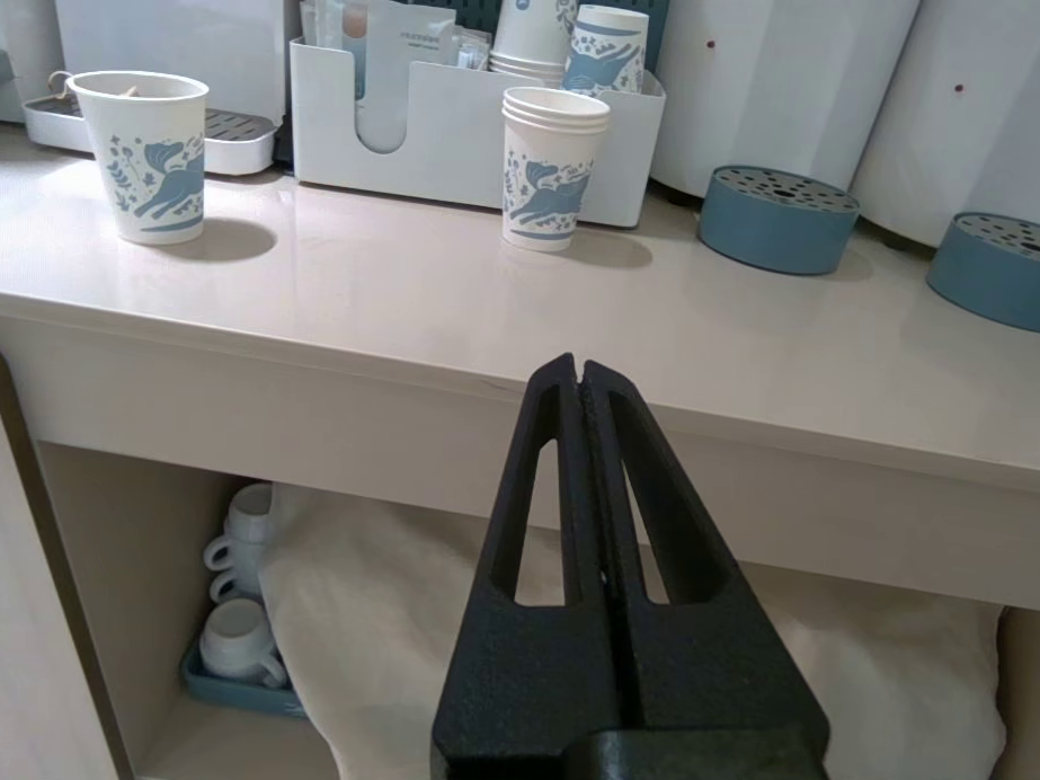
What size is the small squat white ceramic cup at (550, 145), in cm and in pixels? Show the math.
True size ≈ 11.0 cm
Edge pixels: (536, 249), (559, 90)
Size in the image = √((559 − 536)² + (249 − 90)²) = 161 px
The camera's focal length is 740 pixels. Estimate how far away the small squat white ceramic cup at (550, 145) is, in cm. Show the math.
Depth = focal length × true size ÷ size in the image = 740 × 11.0 ÷ 161 = 50.6 cm
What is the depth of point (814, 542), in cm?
43.2
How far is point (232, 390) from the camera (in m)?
0.412
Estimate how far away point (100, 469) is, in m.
0.533
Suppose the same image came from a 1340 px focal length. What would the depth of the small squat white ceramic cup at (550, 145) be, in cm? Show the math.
Depth = focal length × true size ÷ size in the image = 1340 × 11.0 ÷ 161 = 91.6 cm
